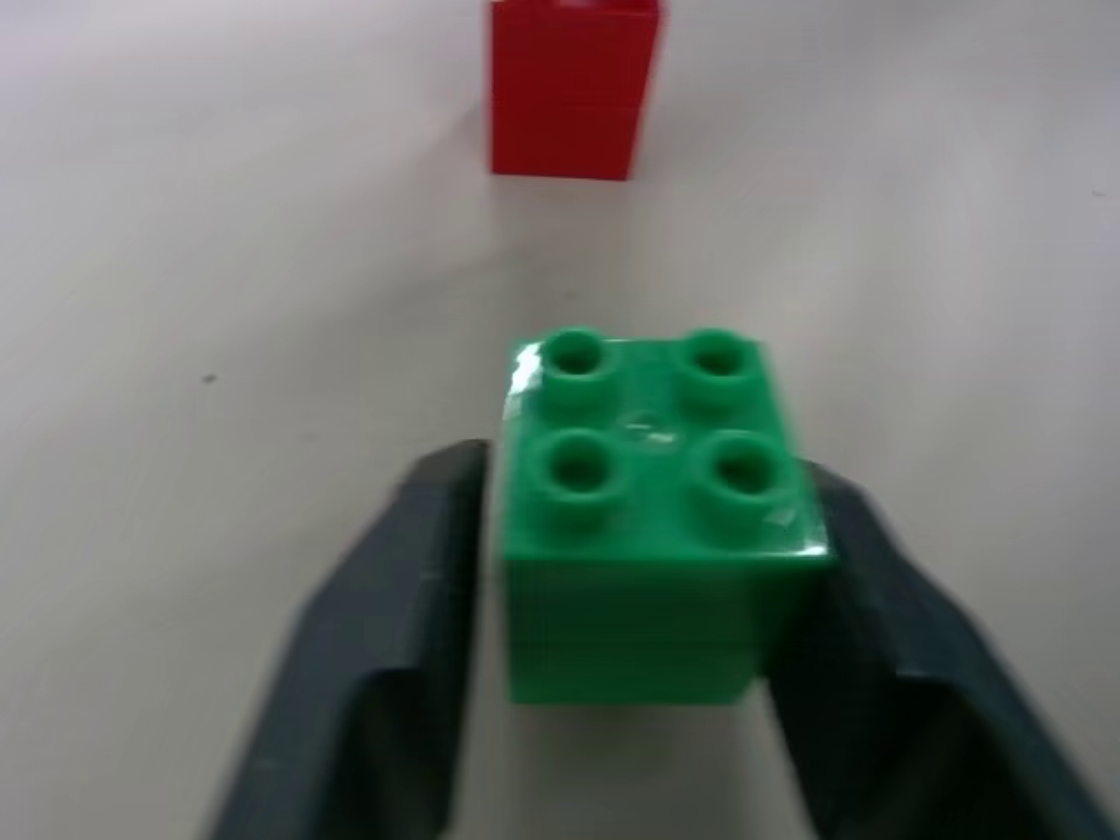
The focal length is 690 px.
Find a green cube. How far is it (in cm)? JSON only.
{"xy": [667, 546], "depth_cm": 6.9}
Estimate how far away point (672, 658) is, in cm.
8.2
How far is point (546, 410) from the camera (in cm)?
8.2
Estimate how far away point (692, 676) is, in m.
0.083
